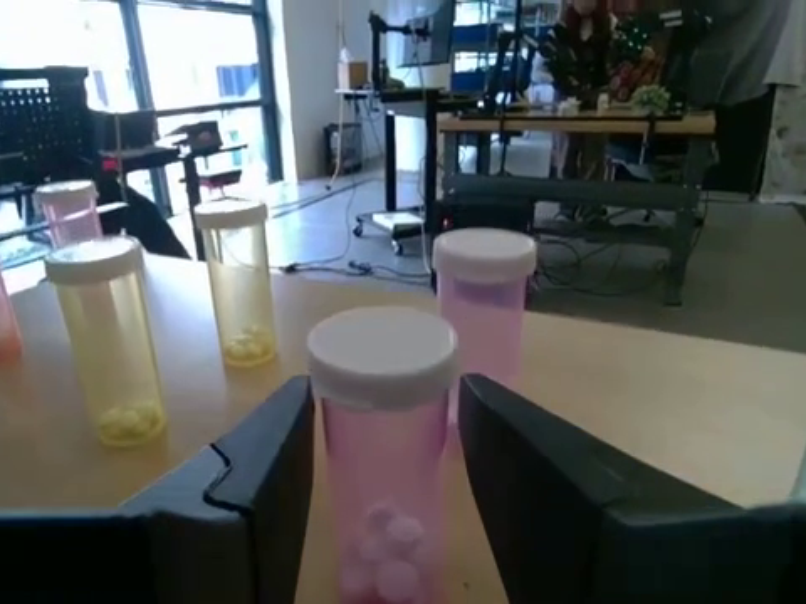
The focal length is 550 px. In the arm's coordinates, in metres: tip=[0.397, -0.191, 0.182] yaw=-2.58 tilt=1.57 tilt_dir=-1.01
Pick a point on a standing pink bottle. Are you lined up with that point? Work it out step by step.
Standing pink bottle: at (380, 462)
Going straight down, the gripper lands at: (403, 570)
Gap right in the image ≈ -0.005 m
Gap up in the image ≈ -0.019 m, after correcting for the viewing angle (in raw pixels, the point is above the landing spot)
Image right, in the arm's axes = (cos(yaw), sin(yaw)) = (cos(-2.58), sin(-2.58)) = (-0.846, -0.533)
Image up, in the arm's axes = (-sin(yaw), cos(yaw)) = (0.533, -0.846)
Move = gap right × image right + gap up × image up = -0.005 × (-0.846, -0.533) + (-0.019) × (0.533, -0.846) = (-0.006, 0.019) m
Goal = tip + move = (0.397, -0.191) + (-0.006, 0.019) = (0.391, -0.172) m
Distance to move = √((-0.006)² + 0.019²) = 0.01992 m
Lined up (within 0.02 m)? 0.01992 < 0.02, so yes
